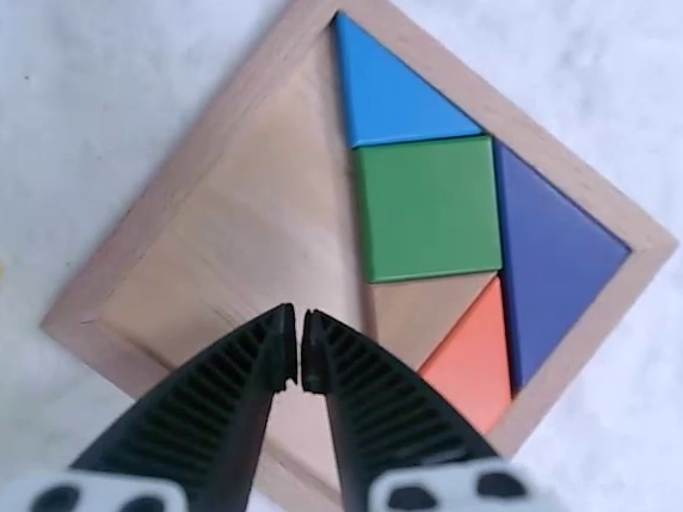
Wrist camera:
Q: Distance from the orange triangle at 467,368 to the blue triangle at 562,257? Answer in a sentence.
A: Measured in 3D, the distance from the blue triangle at 562,257 to the orange triangle at 467,368 is 4 cm.
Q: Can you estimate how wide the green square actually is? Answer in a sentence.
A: From the image, the width of the green square is estimated at 4 cm.
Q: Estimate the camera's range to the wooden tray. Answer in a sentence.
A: In camera coordinates, the wooden tray has a depth of 14 cm.
